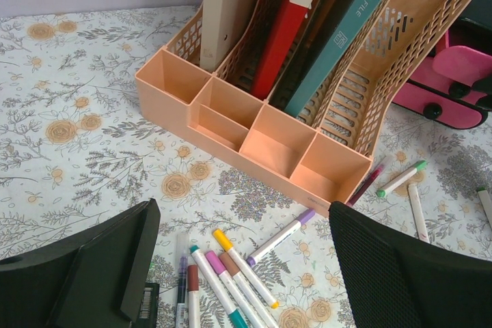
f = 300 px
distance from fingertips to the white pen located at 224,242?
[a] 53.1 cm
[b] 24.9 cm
b
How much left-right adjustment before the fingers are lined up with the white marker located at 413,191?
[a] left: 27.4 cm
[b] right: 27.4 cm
b
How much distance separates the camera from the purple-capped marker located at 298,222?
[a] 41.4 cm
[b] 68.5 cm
a
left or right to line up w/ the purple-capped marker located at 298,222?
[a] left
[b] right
b
